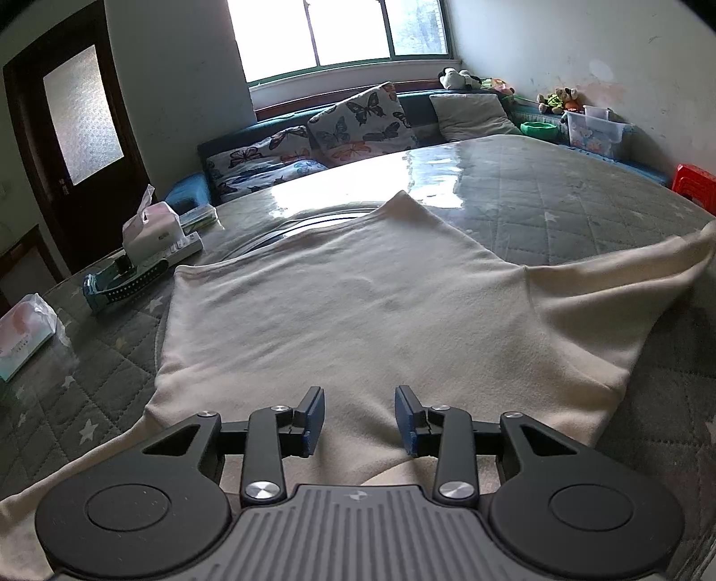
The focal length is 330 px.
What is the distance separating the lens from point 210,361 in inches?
9.01

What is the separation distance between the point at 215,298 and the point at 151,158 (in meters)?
2.028

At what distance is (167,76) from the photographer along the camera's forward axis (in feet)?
4.547

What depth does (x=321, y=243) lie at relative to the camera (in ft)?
1.126

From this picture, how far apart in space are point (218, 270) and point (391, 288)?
196 millimetres

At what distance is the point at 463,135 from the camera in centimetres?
195.4

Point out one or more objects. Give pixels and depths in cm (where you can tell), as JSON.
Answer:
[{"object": "tissue pack", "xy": [25, 331]}, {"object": "tissue box", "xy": [152, 228], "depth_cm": 38.2}, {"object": "sofa", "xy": [279, 124], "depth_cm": 175.1}, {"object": "big table", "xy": [560, 210], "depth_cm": 32.6}]

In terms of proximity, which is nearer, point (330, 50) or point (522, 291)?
point (522, 291)

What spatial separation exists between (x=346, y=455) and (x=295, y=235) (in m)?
0.267

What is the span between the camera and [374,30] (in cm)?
221.8

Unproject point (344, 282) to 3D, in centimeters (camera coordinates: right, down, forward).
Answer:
(-1.3, -2.7, 27.8)

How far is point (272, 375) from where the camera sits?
0.207m

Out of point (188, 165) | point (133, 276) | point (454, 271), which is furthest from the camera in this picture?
point (188, 165)

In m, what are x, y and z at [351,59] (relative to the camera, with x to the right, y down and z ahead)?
(-0.077, -2.290, 2.336)

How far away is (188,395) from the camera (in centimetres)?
19.7

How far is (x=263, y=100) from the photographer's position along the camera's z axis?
215.6 centimetres

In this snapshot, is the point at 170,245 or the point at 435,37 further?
the point at 435,37

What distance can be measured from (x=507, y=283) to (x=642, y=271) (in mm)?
118
